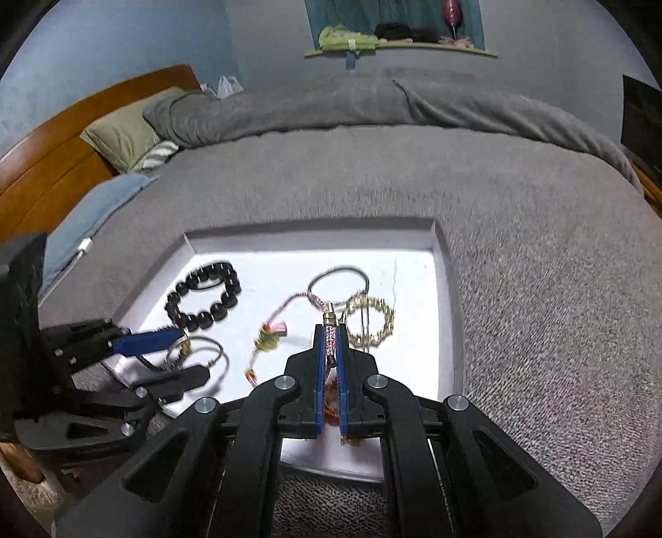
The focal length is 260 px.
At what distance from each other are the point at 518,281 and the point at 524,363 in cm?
7.7

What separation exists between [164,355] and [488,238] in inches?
12.88

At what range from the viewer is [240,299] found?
0.223 m

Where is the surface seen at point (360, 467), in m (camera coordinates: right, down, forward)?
(0.018, 0.106, 0.107)

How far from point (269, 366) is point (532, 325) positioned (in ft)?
0.643

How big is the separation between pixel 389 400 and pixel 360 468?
76 mm

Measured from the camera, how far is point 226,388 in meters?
0.158

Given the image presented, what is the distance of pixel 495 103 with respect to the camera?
436mm

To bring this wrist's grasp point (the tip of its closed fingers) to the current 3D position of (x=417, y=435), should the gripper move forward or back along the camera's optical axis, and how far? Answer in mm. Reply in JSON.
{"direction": "back", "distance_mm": 74}

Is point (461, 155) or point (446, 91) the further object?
point (446, 91)

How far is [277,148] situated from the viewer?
1.851 feet

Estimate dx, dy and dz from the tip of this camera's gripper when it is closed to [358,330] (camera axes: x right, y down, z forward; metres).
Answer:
(0.021, 0.005, 0.045)

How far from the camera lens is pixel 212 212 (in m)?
0.379

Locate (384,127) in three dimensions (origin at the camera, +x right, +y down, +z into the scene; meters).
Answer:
(0.143, -0.361, 0.557)

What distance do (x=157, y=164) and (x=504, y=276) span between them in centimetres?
114.8

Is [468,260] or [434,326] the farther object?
[468,260]

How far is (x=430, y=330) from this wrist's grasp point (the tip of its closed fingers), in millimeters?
76

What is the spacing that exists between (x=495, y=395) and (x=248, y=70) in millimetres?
2666

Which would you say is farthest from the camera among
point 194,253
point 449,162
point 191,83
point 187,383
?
point 191,83

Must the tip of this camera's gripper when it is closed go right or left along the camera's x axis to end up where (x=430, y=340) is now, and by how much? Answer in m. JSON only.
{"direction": "right", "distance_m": 0.067}

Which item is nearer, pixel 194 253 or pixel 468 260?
pixel 468 260

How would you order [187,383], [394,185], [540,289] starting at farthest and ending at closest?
1. [394,185]
2. [540,289]
3. [187,383]

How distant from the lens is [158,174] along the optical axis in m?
0.733

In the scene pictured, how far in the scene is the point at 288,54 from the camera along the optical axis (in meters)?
1.598

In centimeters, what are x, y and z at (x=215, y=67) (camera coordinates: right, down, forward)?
(-91.9, -167.4, 143.9)

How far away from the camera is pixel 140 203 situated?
545 mm

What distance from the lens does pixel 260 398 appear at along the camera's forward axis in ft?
0.233
